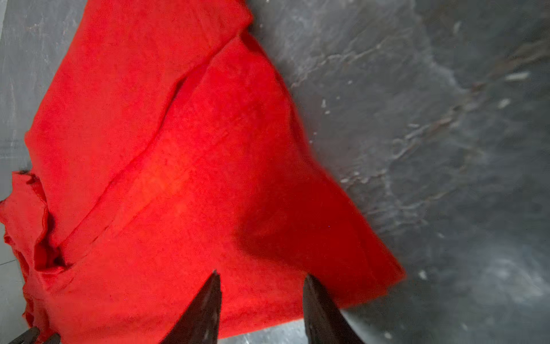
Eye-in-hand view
[INFO] TCP aim correction toward the red cloth at [176, 183] (millimetres; use signs: + is right and up): [-54, 26]
[INFO] end effector approach distance the red cloth at [176, 183] (millimetres): 47
